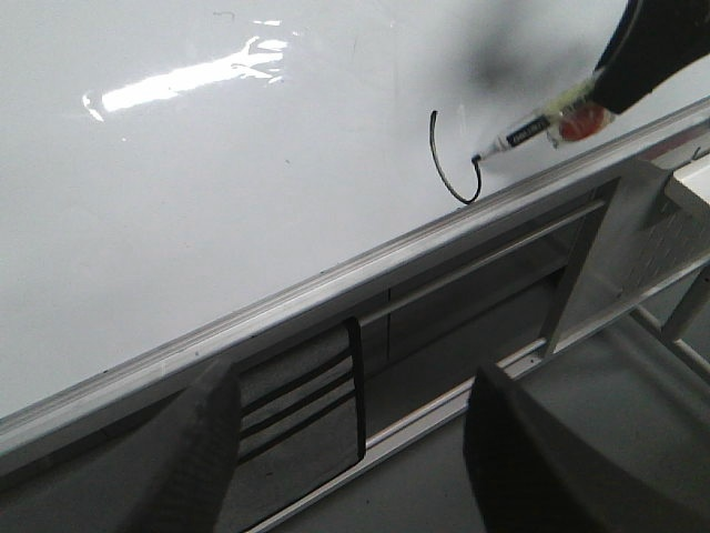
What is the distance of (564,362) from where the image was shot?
1220 mm

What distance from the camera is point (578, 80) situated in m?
0.406

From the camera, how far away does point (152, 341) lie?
0.315 m

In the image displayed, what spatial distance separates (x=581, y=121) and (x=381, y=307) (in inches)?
8.55

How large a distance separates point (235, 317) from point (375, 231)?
105 millimetres

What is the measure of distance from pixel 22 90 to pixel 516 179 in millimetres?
312

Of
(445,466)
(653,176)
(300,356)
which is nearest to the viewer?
(300,356)

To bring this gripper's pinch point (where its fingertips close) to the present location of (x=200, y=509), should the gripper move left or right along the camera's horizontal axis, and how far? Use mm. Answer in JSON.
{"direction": "left", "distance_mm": 24}

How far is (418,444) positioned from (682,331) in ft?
1.967

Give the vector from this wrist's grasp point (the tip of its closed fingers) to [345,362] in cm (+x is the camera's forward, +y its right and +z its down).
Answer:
(36.5, -0.8, 7.1)

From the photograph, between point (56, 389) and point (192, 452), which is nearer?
point (192, 452)

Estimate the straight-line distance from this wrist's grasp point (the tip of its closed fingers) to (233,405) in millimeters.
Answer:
26

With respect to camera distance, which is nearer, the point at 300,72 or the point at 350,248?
the point at 300,72

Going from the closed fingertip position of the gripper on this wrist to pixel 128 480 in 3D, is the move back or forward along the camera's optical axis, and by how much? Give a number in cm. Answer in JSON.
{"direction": "back", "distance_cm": 4.7}

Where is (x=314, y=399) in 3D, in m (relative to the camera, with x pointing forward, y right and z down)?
(0.493, -0.037, 0.139)

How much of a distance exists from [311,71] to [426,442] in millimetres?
941

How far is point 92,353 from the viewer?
11.89 inches

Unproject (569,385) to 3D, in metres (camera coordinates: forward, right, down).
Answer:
(1.183, 0.460, 0.304)

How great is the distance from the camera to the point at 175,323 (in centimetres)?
31.8

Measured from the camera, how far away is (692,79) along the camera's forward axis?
0.456 meters

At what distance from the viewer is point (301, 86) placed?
323 millimetres

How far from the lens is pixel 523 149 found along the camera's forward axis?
0.400 metres

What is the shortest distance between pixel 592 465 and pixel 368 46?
301mm

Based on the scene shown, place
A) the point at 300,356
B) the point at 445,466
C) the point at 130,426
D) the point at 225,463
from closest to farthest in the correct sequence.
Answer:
the point at 225,463 → the point at 130,426 → the point at 300,356 → the point at 445,466

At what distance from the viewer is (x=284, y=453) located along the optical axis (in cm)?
52.9

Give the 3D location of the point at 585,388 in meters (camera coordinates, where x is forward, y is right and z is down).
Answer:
(1.179, 0.491, 0.307)

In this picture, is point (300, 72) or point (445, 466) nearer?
point (300, 72)
